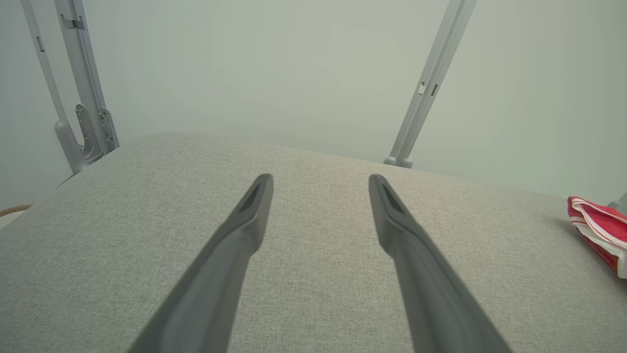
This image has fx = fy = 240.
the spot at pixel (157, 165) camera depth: 354 mm.
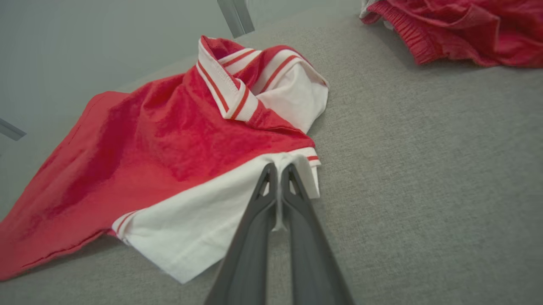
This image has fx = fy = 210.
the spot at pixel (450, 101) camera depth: 163 mm.
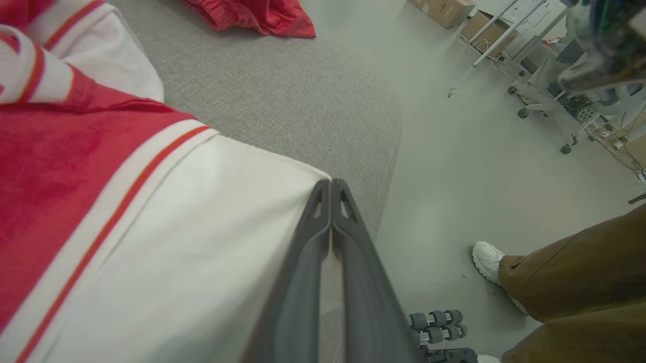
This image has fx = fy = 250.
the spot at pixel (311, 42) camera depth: 322 mm.
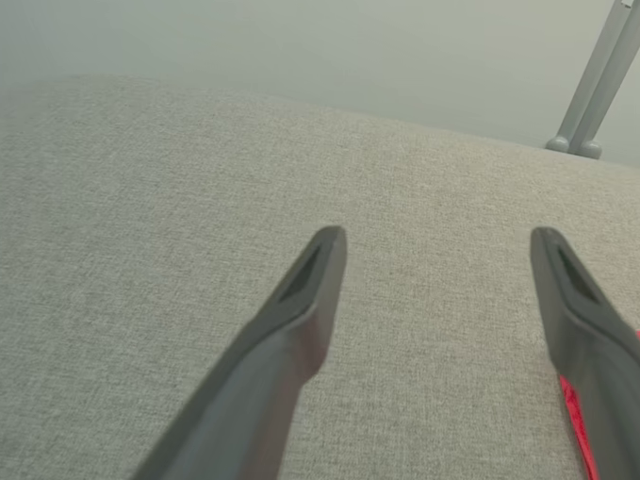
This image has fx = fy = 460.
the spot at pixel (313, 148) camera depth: 366 mm.
